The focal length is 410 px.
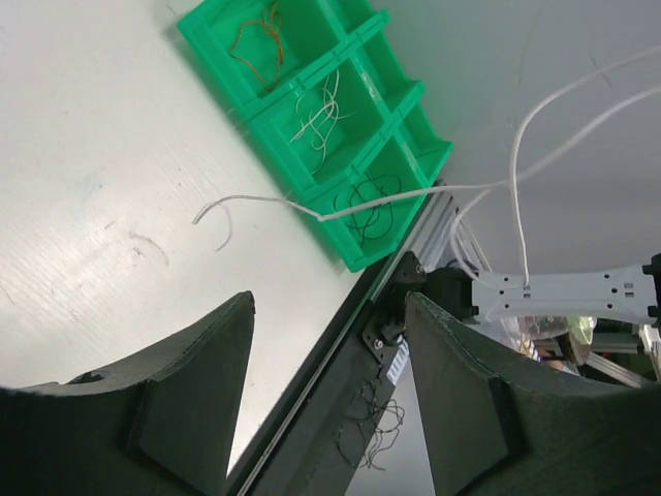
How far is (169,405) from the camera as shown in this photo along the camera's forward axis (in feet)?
0.243

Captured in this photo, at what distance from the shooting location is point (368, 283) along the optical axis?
62.2cm

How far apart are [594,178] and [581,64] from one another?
7.43 inches

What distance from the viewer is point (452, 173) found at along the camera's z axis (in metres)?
0.805

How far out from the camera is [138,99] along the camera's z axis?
0.407 m

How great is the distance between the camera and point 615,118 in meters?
0.602

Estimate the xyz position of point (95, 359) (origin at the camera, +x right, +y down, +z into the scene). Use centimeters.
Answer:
(-20.7, 9.1, 34.9)

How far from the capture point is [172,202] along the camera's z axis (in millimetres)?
419

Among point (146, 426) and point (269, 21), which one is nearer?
point (146, 426)

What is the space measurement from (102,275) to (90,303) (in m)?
0.027

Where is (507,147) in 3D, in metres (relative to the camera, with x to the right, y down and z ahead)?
(0.310, -0.190, 0.715)

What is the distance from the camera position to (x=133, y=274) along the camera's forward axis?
38.2cm

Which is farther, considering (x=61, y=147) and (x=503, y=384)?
(x=61, y=147)

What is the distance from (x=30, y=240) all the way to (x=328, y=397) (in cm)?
37.2

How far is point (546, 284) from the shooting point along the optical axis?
1.614 ft

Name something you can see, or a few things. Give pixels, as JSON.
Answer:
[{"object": "cable", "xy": [259, 197]}]

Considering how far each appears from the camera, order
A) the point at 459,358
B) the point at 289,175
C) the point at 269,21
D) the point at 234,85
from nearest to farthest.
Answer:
the point at 459,358, the point at 234,85, the point at 289,175, the point at 269,21

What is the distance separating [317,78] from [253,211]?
0.179 metres
